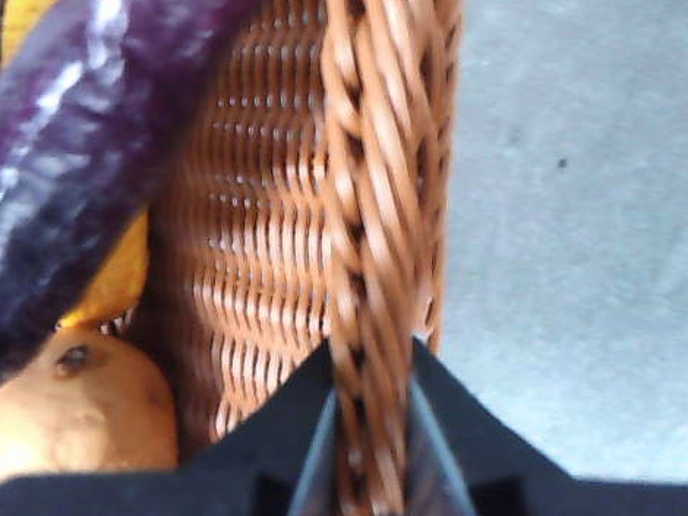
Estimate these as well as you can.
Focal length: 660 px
Between the potato seen at (79, 407) and the surface at (565, 402), the one more in the foreground is the potato seen at (79, 407).
The surface at (331, 364) is at a depth of 11.4 centimetres.
From where the picture was taken, the surface at (621, 103) is about 28.3 centimetres away.
Between the surface at (253, 467) and the surface at (450, 322), the one more in the foreground is the surface at (253, 467).
Of the surface at (214, 467) and the surface at (110, 162), the lower depth value goes to the surface at (214, 467).
Straight-line distance, the potato seen at (79, 407) to the surface at (621, 103): 24.2 centimetres.
